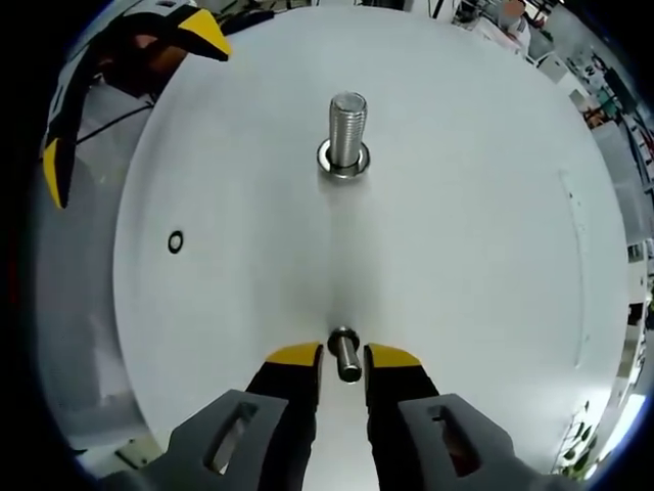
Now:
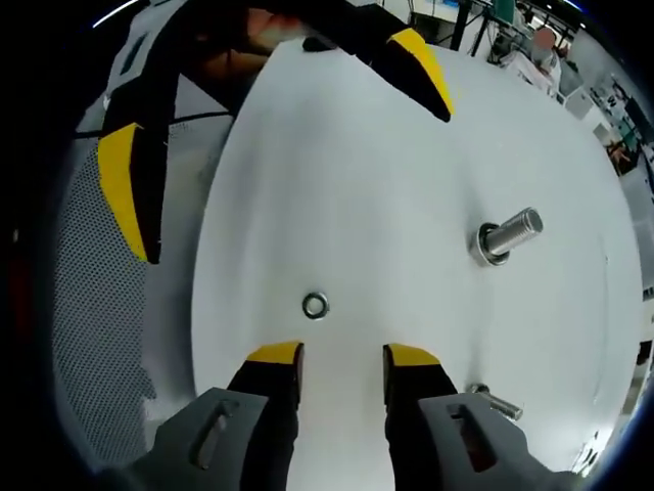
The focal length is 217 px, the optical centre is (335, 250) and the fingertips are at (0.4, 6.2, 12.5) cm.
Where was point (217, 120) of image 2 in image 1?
[138, 115]
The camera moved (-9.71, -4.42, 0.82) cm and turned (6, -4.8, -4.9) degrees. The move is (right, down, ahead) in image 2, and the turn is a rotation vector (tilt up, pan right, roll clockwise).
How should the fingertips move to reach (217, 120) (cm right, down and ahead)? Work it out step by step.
Same point in image 1: (138, 115)
Lens distortion: too large to triangulate
Depth by eye ≈ 19.4 cm
Right of the camera ≈ -13.9 cm
Down from the camera ≈ -15.4 cm
From the fingertips = (right, down, depth) - fingertips = (-13.9, -15.4, 19.4) - (0.4, 6.2, 12.5) = (-14.3, -21.6, 6.9) cm
Between the fingers? no
